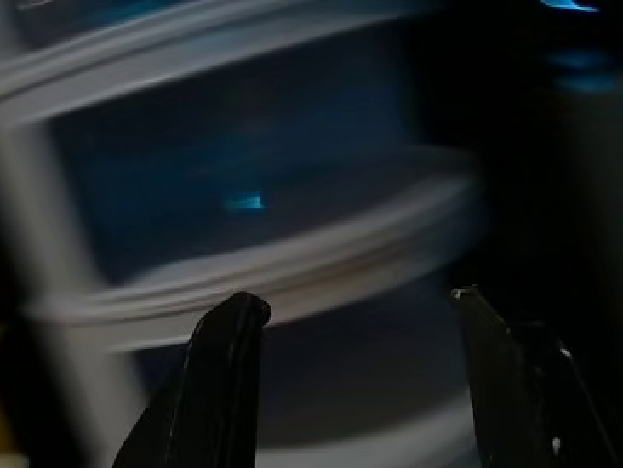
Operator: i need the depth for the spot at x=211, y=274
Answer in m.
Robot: 0.307
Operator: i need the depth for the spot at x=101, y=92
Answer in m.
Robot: 0.284
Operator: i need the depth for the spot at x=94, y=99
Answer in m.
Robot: 0.285
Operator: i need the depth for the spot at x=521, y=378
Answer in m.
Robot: 0.080
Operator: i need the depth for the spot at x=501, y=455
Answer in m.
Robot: 0.085
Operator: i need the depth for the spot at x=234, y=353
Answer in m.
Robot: 0.085
